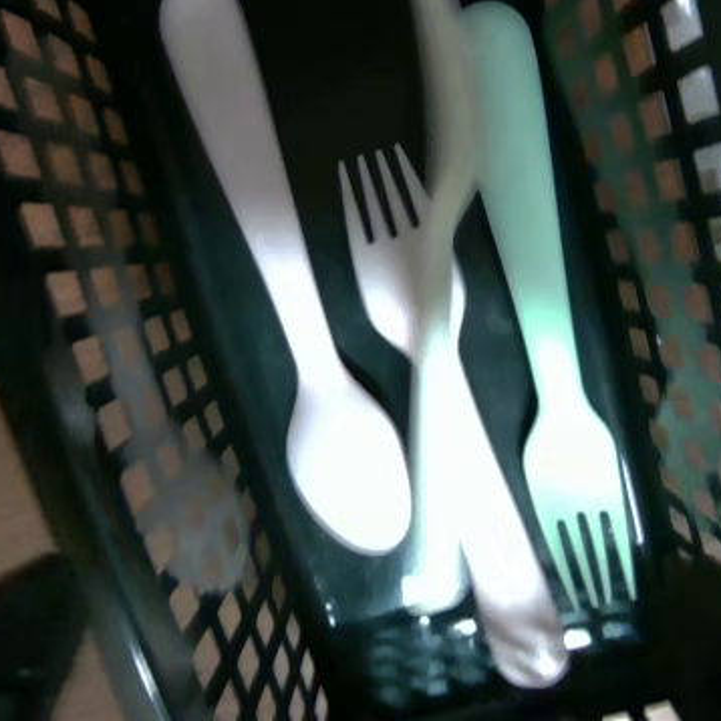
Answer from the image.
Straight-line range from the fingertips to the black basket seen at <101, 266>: 79 mm.
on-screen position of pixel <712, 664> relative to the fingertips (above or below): Below.
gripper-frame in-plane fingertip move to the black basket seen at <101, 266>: 51 mm to the left and 33 mm up.
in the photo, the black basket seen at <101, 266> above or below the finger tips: Above.
